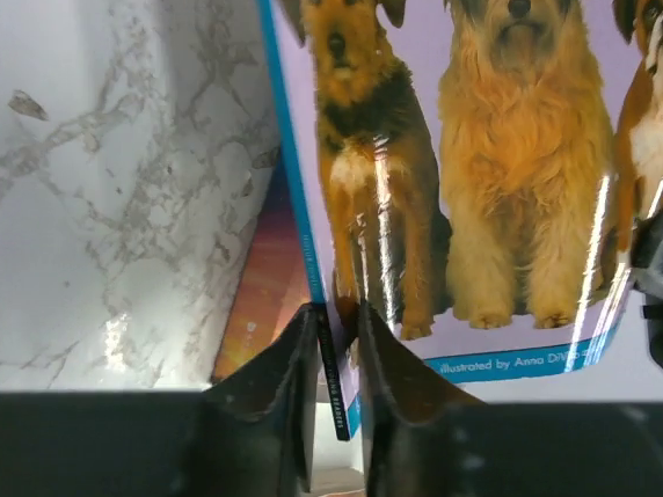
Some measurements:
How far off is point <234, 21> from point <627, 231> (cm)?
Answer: about 16.3 centimetres
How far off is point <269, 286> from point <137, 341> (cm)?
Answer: about 5.8 centimetres
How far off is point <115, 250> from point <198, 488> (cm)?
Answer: about 12.3 centimetres
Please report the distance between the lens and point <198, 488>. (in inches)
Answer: about 1.4 inches
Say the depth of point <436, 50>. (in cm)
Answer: about 12.8 centimetres
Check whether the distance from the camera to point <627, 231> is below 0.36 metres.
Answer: yes
